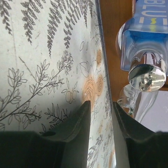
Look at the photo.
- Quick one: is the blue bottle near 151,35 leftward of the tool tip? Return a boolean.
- False
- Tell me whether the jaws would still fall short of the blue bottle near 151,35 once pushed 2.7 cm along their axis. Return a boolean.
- True
